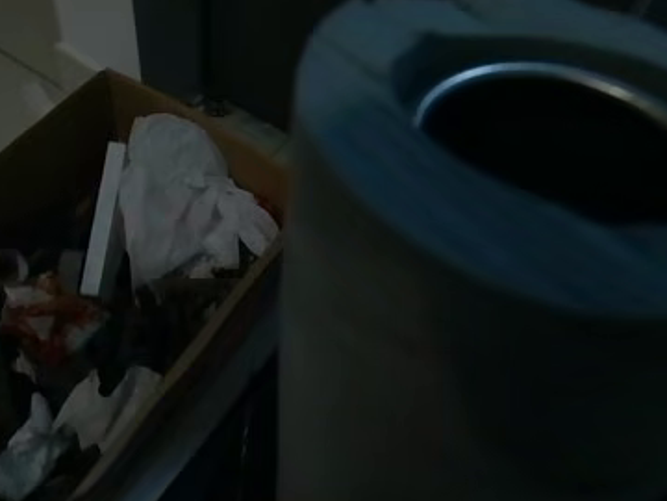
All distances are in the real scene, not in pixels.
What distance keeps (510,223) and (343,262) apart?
0.011 meters

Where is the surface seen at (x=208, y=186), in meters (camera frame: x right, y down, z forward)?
(-0.097, -0.049, 0.588)

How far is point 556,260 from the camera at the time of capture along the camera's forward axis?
1.78 inches

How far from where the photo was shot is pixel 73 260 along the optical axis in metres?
0.568

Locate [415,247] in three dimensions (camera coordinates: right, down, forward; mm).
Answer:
(5, 0, 45)

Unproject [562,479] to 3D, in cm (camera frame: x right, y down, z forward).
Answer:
(1.6, 1.6, 5.2)

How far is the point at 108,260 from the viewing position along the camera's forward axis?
555 mm

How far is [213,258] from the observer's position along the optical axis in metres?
0.591

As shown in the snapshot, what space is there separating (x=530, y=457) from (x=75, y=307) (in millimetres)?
502

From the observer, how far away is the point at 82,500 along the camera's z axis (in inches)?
17.33

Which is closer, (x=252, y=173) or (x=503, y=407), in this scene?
(x=503, y=407)

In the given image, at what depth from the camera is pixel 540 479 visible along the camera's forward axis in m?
0.053

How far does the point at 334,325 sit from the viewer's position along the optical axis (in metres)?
0.052

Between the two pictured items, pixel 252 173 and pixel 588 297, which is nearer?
pixel 588 297

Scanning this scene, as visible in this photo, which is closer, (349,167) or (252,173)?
(349,167)

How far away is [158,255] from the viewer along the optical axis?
57.2cm

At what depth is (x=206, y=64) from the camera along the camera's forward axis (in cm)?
72.7

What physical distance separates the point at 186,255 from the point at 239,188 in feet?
0.225

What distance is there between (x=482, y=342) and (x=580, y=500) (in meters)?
0.017

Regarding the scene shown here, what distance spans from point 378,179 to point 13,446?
0.483 meters
